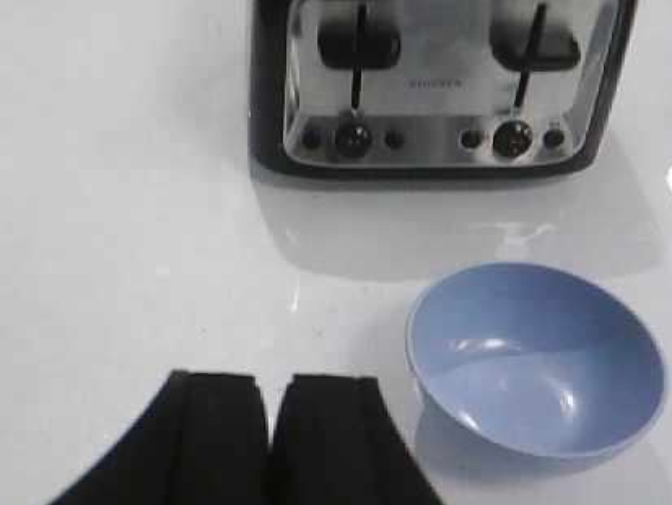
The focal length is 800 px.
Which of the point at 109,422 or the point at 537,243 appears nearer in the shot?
the point at 109,422

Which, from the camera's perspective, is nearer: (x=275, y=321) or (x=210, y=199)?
(x=275, y=321)

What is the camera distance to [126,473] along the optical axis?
0.086 m

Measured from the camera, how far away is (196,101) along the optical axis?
69.4 cm

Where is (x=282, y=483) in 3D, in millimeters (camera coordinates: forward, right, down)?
(92, -6, 27)

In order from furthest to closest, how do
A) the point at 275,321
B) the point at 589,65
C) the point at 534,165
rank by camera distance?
the point at 534,165
the point at 589,65
the point at 275,321

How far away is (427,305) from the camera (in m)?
0.464

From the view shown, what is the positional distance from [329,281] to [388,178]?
10.7 centimetres

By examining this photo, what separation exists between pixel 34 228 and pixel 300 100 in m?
0.214

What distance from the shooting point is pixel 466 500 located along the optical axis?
43.3cm

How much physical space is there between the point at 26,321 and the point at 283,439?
0.449 metres

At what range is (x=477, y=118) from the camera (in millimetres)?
581

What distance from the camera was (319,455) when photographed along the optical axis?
9.5 centimetres

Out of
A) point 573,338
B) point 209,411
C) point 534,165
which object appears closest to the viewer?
point 209,411

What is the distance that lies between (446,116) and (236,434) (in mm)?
503

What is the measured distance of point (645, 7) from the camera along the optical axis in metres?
0.837

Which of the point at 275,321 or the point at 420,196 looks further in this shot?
the point at 420,196

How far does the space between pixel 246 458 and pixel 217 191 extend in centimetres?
52.6

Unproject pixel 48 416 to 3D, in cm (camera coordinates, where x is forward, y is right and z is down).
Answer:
(45.5, -16.8, 9.5)

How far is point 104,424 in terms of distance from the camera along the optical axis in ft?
1.489

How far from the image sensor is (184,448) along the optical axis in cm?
9.4

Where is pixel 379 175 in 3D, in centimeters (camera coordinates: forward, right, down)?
(60.4, 3.3, -5.8)

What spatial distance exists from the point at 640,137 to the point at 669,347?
0.225 metres
